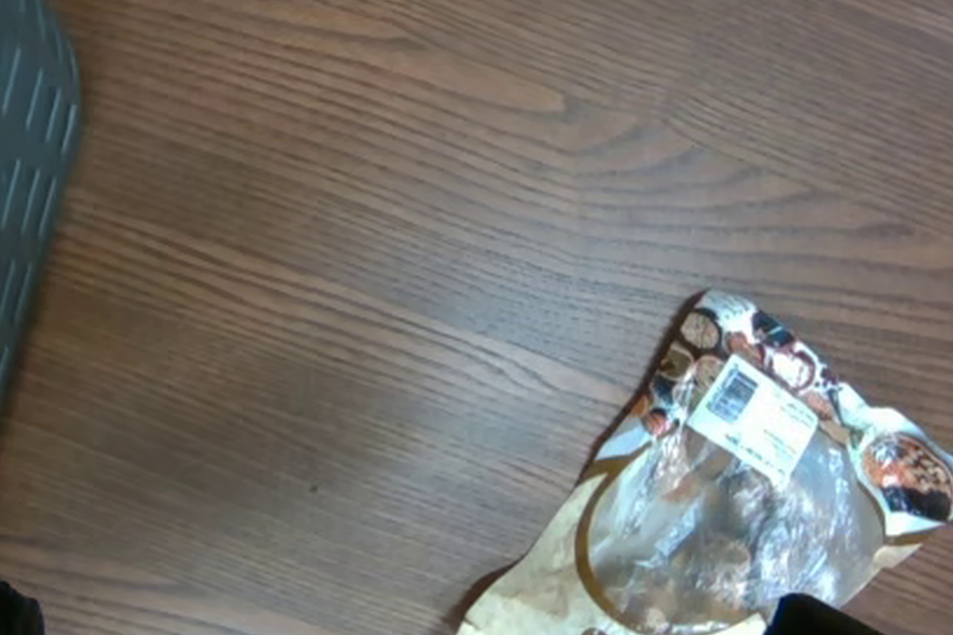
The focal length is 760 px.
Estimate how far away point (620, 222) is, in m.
0.370
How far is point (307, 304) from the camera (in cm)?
36.6
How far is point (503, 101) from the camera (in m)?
0.365
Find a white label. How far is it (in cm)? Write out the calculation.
Pixel: (753, 419)
Edge pixels: (711, 389), (802, 452)
Apparent span = √((802 − 711)² + (452 − 389)²) = 111 px
Physical span ≈ 4.8 cm
Depth = focal length × physical span ÷ apparent span = 760 × 4.8 ÷ 111 = 32.9 cm
